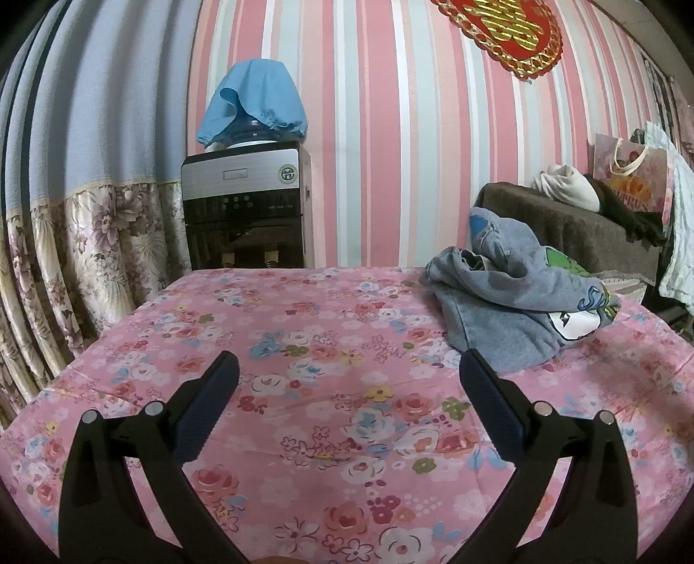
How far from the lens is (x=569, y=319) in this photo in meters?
0.220

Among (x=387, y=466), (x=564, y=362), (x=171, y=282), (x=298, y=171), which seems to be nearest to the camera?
(x=387, y=466)

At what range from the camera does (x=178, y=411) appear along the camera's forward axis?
62mm

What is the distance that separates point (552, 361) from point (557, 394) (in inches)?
2.32

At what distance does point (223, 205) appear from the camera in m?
0.650

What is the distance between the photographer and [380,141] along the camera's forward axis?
2.913 feet

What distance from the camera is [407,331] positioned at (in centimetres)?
33.0

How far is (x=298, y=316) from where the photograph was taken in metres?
0.373

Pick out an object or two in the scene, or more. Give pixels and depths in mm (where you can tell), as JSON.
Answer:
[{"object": "floral curtain", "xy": [65, 260]}, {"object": "garment", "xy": [512, 300], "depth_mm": 239}, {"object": "table", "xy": [304, 347], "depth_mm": 302}, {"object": "water dispenser", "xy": [247, 204]}]

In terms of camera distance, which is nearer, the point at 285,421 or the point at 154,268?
the point at 285,421

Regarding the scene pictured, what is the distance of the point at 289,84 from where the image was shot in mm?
638

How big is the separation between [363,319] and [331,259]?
706 millimetres

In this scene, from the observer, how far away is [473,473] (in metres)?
0.136

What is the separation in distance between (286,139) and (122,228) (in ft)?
1.830

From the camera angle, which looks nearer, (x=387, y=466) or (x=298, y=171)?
(x=387, y=466)

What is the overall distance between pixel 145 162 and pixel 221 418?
759 millimetres

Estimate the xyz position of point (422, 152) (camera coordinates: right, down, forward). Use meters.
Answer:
(0.281, -0.470, 0.898)

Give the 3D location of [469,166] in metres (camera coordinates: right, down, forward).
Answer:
(0.483, -0.437, 0.912)
